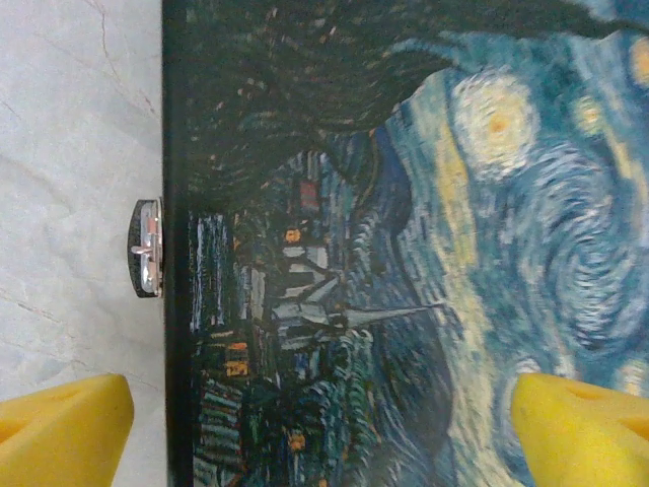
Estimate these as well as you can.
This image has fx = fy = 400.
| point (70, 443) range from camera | 7.2 centimeters. |
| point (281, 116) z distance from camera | 9.1 centimeters. |
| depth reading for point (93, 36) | 15.3 centimeters. |
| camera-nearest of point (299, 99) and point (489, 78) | Point (299, 99). |
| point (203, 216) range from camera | 8.5 centimeters. |
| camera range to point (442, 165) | 10.7 centimeters. |
